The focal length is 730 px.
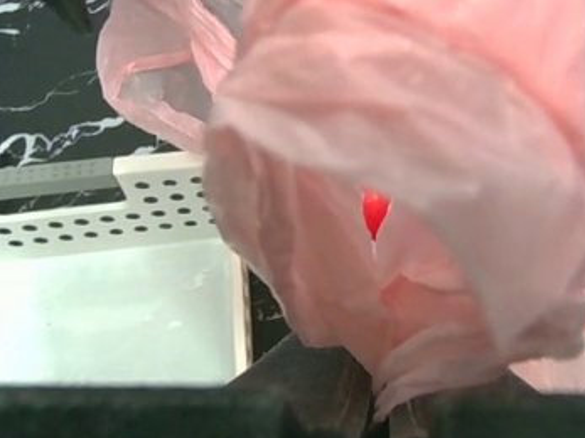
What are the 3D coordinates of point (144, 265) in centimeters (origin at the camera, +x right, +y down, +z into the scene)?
(-8.7, 2.7, 45.9)

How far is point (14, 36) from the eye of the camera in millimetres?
553

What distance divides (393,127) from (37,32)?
529 millimetres

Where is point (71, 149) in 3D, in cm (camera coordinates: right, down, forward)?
(-14.4, -4.7, 50.6)

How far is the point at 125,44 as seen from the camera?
358mm

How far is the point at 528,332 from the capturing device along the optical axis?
0.256ft

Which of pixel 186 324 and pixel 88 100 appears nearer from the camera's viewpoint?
pixel 186 324

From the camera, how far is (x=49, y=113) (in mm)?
521

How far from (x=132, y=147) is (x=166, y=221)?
3.29 inches

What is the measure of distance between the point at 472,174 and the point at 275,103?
24 mm

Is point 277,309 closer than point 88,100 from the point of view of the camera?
Yes

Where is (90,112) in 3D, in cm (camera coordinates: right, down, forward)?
(-13.6, -7.4, 51.8)

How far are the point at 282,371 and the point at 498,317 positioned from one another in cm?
2.6

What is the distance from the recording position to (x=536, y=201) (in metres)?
0.078

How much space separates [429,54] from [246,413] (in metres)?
0.052

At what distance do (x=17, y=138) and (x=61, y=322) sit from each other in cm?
13.9

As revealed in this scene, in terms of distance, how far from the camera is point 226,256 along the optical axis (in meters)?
0.454

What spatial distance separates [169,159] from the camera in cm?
39.9

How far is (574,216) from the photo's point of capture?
0.080 m

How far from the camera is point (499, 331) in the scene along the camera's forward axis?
0.256 ft
